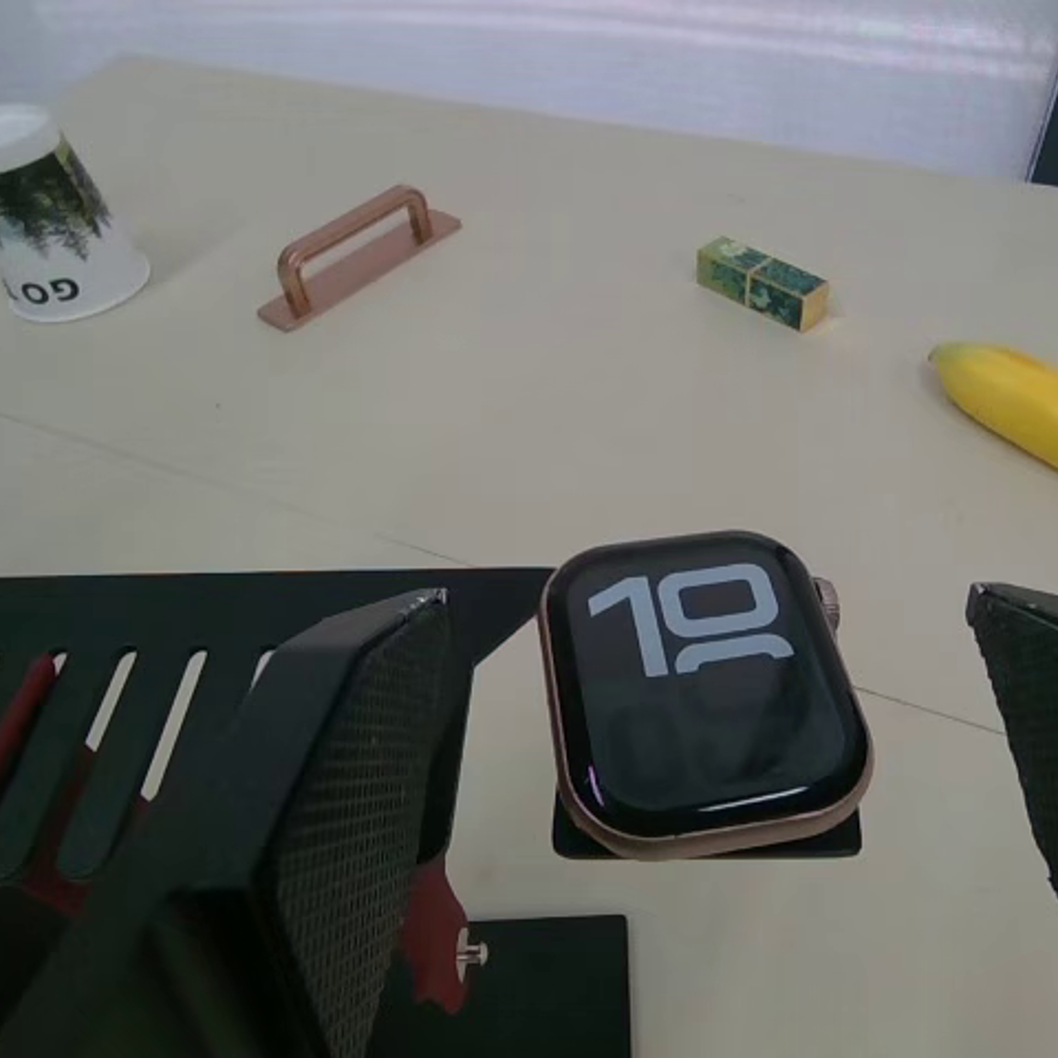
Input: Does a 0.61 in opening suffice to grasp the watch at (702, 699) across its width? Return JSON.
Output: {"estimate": false}
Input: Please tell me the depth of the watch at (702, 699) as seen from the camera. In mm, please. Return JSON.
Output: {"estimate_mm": 98}
